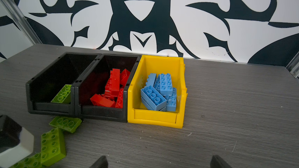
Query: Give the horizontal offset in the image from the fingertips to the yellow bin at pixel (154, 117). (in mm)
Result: Best guess: 11 mm to the left.
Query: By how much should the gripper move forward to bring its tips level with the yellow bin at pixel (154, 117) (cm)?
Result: Roughly 14.0 cm.
